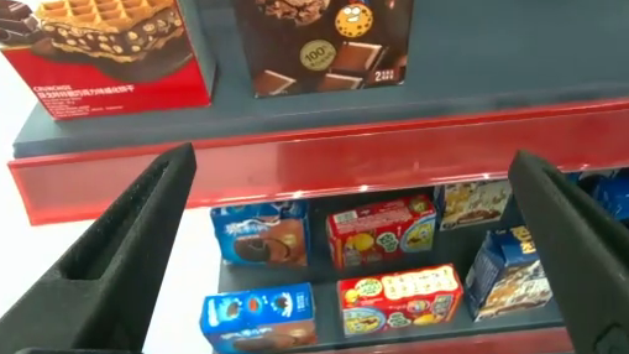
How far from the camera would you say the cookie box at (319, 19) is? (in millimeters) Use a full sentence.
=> The range from the camera to the cookie box at (319, 19) is 207 millimetres.
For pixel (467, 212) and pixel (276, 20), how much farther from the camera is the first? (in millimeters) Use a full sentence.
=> The camera's distance to pixel (467, 212) is greater than its distance to pixel (276, 20) by 391 millimetres.
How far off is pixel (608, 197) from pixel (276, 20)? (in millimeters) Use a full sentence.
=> The distance of pixel (276, 20) from pixel (608, 197) is about 519 millimetres.
